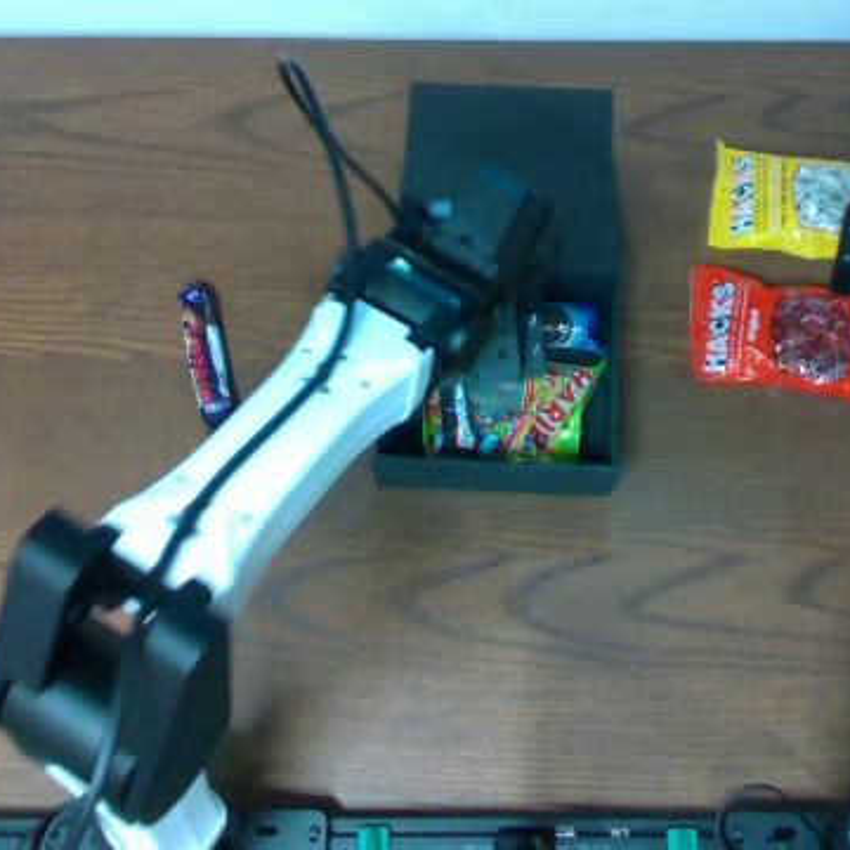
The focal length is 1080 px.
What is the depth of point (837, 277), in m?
0.77
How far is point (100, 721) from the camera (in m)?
0.46
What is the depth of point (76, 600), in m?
0.48
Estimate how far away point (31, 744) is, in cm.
48.3
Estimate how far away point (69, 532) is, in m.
0.44
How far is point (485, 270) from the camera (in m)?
0.62
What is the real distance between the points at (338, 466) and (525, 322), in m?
0.28
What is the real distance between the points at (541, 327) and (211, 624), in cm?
40.1
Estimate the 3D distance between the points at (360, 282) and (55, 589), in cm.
21.6
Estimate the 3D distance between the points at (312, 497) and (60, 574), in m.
0.12
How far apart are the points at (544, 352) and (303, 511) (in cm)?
29.8
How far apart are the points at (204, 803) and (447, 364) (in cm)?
30.1
